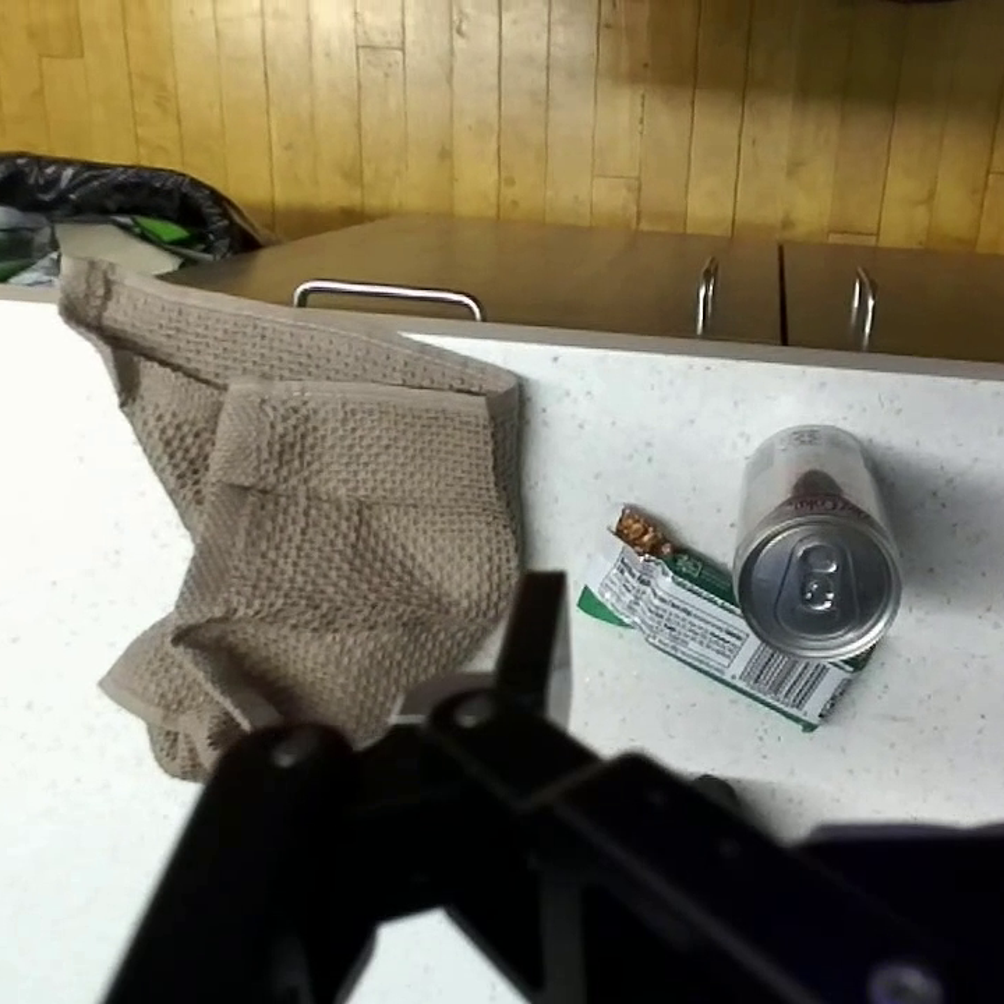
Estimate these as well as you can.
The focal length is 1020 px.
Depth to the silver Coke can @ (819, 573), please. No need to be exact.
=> About 0.34 m.
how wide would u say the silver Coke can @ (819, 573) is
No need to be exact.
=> About 0.05 m.
